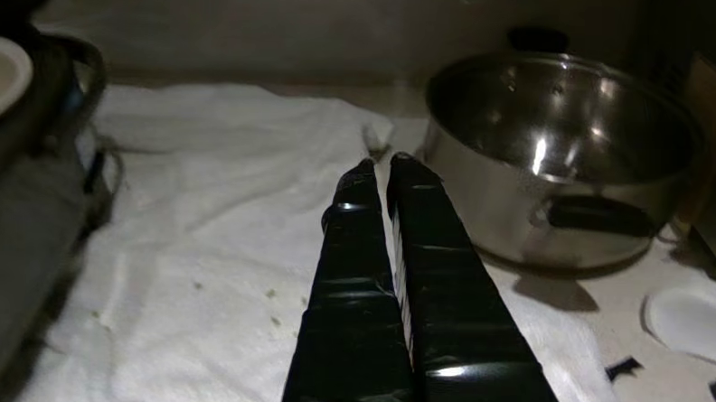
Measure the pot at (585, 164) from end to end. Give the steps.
Physical size ≈ 22.2 cm
Edges: (424, 145), (687, 176)
Size in pixels = √((687 - 424)² + (176 - 145)²) = 265 px
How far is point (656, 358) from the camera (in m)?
0.466
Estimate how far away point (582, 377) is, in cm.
36.3
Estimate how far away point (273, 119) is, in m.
0.680
